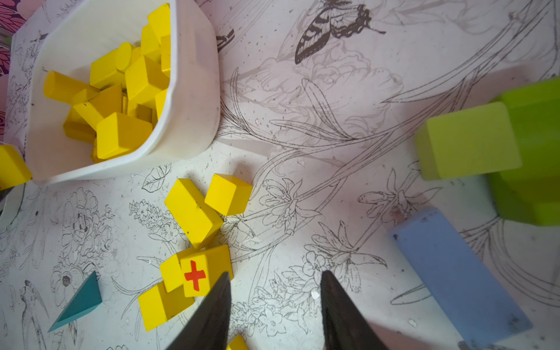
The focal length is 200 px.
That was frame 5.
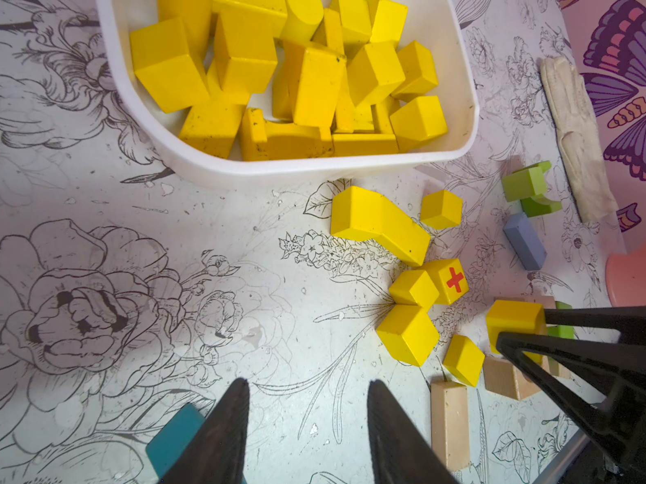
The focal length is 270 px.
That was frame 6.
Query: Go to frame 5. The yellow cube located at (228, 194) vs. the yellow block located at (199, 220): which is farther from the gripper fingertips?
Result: The yellow block
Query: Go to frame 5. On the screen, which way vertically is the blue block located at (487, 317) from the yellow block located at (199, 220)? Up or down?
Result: Down
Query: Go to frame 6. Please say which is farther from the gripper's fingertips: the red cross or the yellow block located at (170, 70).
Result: The red cross
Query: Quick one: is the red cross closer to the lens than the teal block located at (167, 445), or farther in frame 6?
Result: Farther
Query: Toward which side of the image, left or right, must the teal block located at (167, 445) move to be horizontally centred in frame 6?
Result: Right
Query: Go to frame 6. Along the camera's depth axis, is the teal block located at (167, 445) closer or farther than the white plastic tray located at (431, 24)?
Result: Closer
